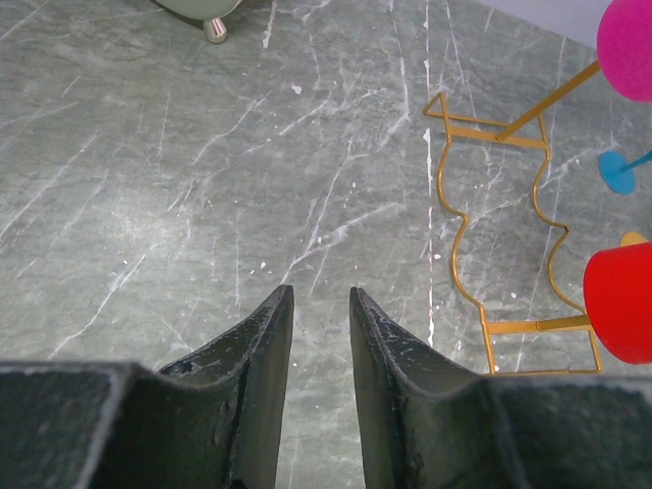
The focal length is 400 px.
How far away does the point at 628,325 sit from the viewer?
0.257m

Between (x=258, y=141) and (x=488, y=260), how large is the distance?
309mm

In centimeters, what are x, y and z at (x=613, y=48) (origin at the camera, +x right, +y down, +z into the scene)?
(20.6, -14.2, 28.1)

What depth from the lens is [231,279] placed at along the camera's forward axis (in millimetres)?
384

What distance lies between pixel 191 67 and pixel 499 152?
0.412 m

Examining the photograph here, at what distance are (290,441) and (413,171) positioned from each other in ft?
1.087

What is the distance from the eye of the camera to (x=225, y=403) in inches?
2.48

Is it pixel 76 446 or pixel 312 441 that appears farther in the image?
pixel 312 441

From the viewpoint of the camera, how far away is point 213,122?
0.427 m

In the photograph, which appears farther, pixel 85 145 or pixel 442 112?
pixel 442 112

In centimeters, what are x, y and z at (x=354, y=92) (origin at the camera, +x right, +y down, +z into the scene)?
(3.7, -19.5, 49.9)

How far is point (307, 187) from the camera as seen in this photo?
43.9cm

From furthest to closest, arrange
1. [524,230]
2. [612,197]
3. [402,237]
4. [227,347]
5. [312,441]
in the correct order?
[612,197], [524,230], [402,237], [312,441], [227,347]

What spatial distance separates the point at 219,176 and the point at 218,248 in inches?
3.02

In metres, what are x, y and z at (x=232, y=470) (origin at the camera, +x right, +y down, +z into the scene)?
(-0.016, 0.040, 0.071)

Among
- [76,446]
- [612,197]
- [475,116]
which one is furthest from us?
[612,197]

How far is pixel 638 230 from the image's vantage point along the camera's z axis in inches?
23.39

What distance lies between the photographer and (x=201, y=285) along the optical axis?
37.4cm

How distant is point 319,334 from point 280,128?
0.232 m

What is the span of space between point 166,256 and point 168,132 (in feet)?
0.431

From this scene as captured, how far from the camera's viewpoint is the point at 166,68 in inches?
16.83

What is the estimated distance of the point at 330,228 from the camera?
43.3cm

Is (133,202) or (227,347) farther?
(133,202)
